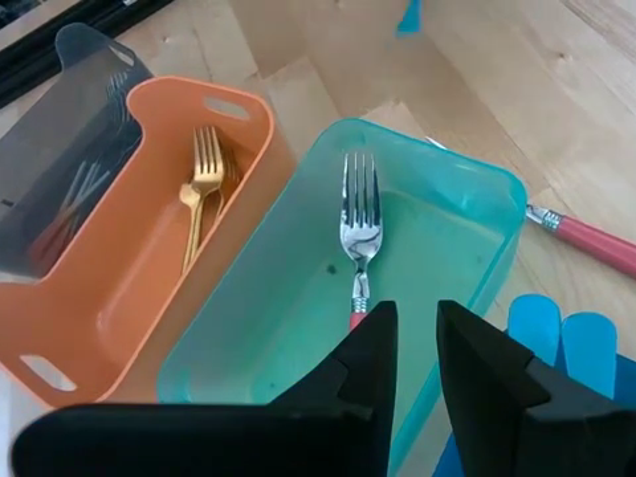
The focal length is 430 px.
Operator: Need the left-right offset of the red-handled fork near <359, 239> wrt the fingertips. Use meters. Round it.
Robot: Something like 0.02 meters left.
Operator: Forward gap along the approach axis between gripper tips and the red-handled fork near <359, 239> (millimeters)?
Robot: Still 157 millimeters.
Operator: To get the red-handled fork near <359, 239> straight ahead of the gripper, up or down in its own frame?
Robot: Move down.
